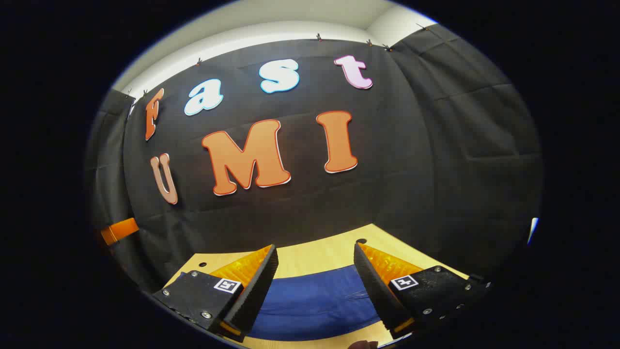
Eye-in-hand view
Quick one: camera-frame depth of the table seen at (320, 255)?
60.7 centimetres.
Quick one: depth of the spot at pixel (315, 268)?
52.0 centimetres.
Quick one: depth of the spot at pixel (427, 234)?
65.7 centimetres.
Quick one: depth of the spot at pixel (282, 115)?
69.6 centimetres.
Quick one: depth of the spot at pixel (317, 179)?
73.8 centimetres.
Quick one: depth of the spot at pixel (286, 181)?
71.8 centimetres.
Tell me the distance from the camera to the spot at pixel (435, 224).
62.8 centimetres.
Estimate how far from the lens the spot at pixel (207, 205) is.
66.0 centimetres.
